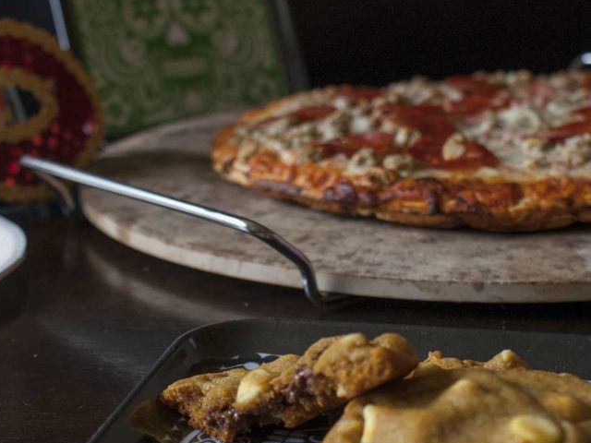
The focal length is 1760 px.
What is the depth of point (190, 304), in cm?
69.4
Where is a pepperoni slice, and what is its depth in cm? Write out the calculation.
Pixel: (437, 159)
Endpoints: (405, 149), (498, 160)
Span in pixels = √((498 - 405)² + (160 - 149)²) = 94 px
Real span ≈ 4.0 cm
Distance from the camera = focal length · real span / span in pixels = 1760 · 4.0 / 94 = 74.9 cm
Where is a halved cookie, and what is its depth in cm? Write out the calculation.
Pixel: (290, 384)
Endpoints: (170, 406), (416, 353)
Span in pixels = √((416 - 170)² + (406 - 353)²) = 252 px
Real span ≈ 7.3 cm
Distance from the camera = focal length · real span / span in pixels = 1760 · 7.3 / 252 = 51.0 cm
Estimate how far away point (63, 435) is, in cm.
57.2
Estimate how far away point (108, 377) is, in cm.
61.9
